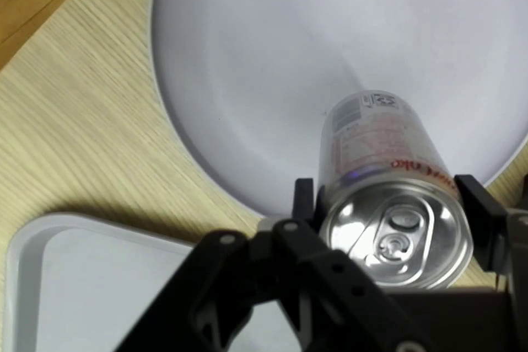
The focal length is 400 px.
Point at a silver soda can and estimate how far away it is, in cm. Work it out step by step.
Position in the image: (396, 224)
Edge pixels: (320, 190), (456, 188)
Apparent size = sqrt((456 - 320)^2 + (190 - 188)^2) = 136 px
Real size ≈ 4.8 cm
Distance = focal length * real size / apparent size = 400 * 4.8 / 136 = 14.1 cm
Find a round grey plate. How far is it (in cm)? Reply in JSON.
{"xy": [281, 35], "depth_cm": 26.9}
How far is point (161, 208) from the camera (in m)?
0.317
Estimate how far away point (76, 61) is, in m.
0.279
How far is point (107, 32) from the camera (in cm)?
27.2
